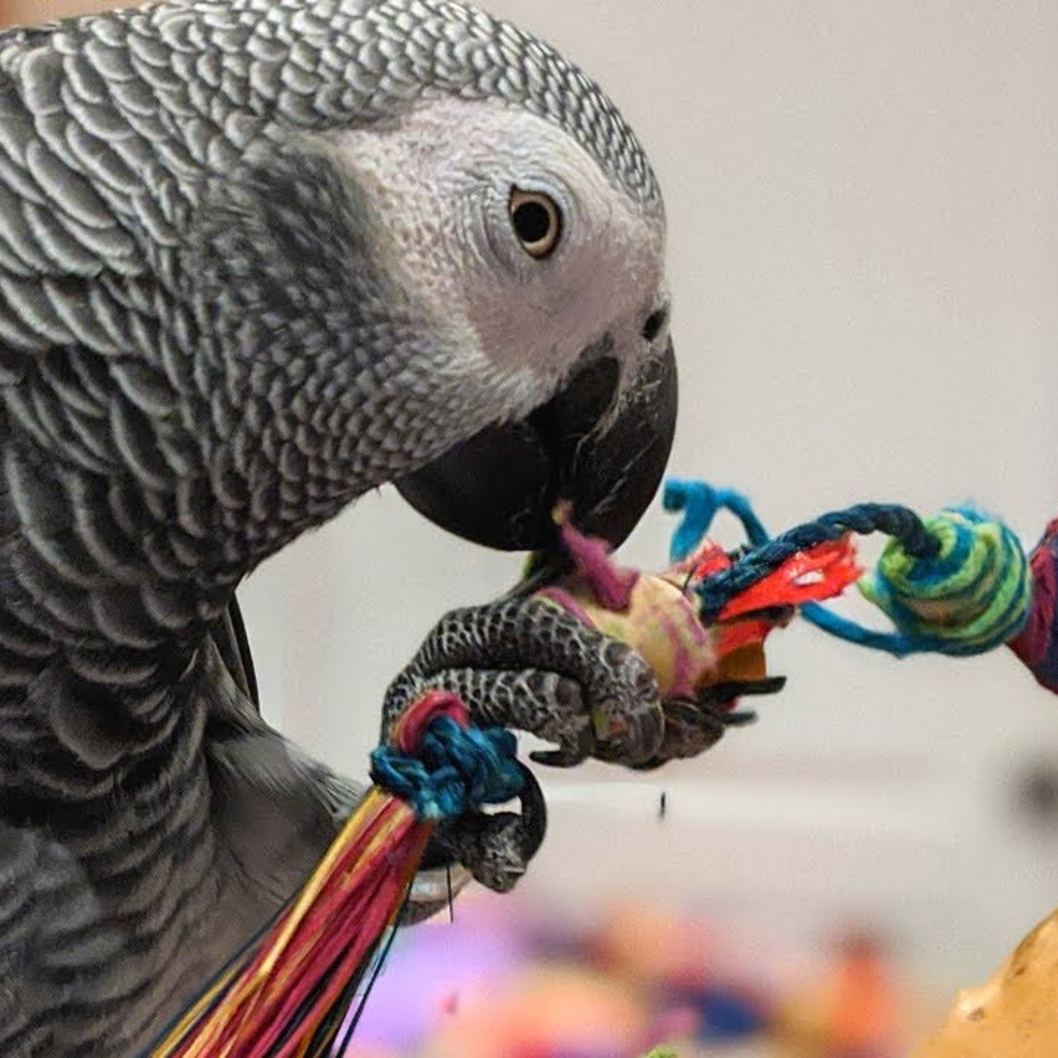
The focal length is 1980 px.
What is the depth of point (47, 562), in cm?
31.2
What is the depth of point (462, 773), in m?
0.31
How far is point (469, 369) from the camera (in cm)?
32.5
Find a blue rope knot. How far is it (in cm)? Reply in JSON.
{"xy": [453, 769], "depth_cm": 31.1}
